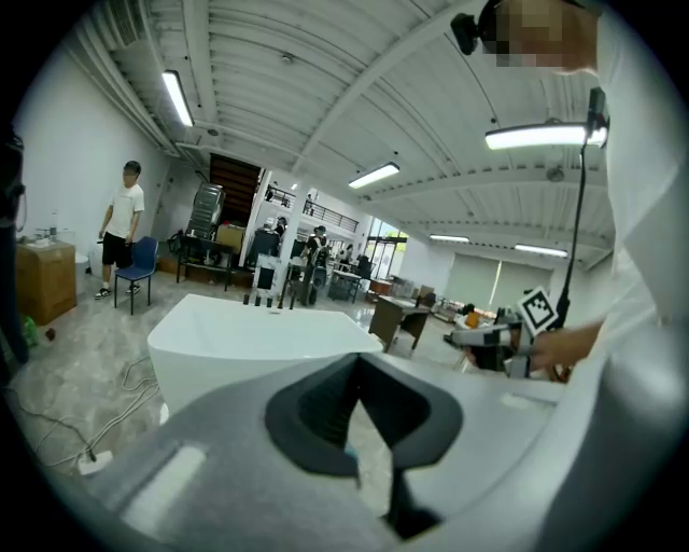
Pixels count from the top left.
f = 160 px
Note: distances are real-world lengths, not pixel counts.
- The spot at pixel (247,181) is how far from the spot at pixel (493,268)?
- 798cm
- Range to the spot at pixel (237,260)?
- 332cm
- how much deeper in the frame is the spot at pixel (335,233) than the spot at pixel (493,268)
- 216cm
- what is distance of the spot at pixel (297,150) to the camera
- 255cm
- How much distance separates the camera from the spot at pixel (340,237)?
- 670cm
